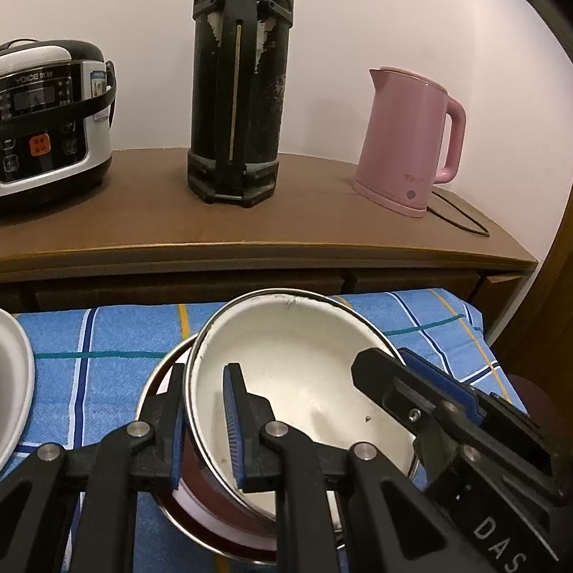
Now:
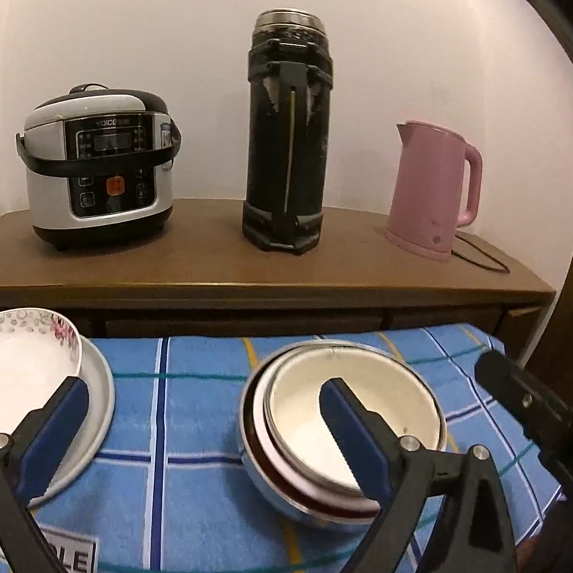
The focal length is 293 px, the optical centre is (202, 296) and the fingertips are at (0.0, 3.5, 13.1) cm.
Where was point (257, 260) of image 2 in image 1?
[197, 215]
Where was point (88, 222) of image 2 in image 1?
[14, 187]
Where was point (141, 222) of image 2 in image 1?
[70, 181]
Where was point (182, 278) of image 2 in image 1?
[108, 241]
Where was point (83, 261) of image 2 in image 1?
[14, 230]
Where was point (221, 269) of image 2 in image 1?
[154, 227]
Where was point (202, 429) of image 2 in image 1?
[122, 419]
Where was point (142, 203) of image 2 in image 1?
[74, 159]
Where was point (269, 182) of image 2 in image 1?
[213, 127]
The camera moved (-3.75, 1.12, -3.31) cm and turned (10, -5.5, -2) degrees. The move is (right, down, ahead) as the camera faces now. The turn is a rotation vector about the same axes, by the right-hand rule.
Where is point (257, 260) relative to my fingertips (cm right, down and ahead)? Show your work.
In image 1: (197, 215)
Lens distortion: small
Corrected for the turn = (197, 215) rotated by (-10, 5.5, 2) degrees = (227, 268)
Shift in x = 227 - 257 = -30 px
Pixels from centre = 227 - 202 = 25 px
Depth = (focal length * move right - pixels from centre * move ahead) / shift = (293 * (-3.75) - 25 * (-3.31)) / (-30) = (-1098.75 - (-82.75)) / (-30) = -1016 / (-30) = 33.9 cm
Right of the camera ~ 6.5 cm
Down from the camera ~ -4.3 cm
Offset = (right, down, depth) - fingertips = (6.5, -4.3, 33.9) - (0.0, 3.5, 13.1) = (6.5, -7.8, 20.8) cm
Between the fingers? no
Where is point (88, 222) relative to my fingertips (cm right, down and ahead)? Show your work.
In image 1: (14, 187)
Lens distortion: too large to triangulate
Estimated depth ~ 31.1 cm
Right of the camera ~ -13.0 cm
Down from the camera ~ -8.6 cm
Offset = (right, down, depth) - fingertips = (-13.0, -8.6, 31.1) - (0.0, 3.5, 13.1) = (-13.0, -12.1, 18.0) cm
Between the fingers? no
